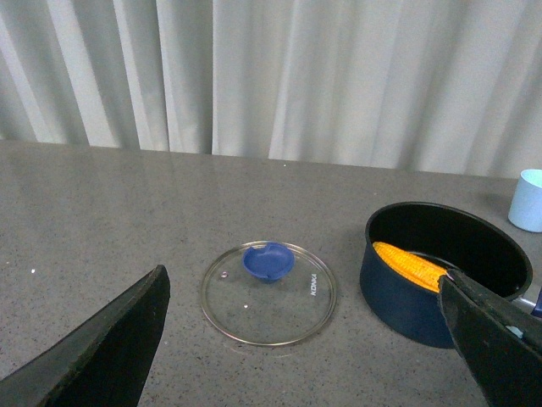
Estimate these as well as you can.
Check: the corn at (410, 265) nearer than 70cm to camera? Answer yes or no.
yes
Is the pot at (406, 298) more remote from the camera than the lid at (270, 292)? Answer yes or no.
no
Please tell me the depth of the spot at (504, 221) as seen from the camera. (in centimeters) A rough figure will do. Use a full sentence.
The spot at (504, 221) appears at a camera distance of 57cm.
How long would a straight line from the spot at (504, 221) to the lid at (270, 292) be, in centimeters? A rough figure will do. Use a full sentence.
Going straight from the spot at (504, 221) to the lid at (270, 292) covers 43cm.
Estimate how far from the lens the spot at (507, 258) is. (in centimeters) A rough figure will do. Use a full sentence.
Seen from the camera, the spot at (507, 258) lies at a depth of 38cm.
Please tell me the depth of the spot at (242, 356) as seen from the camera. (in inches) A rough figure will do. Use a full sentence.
The distance between the lens and the spot at (242, 356) is 14in.
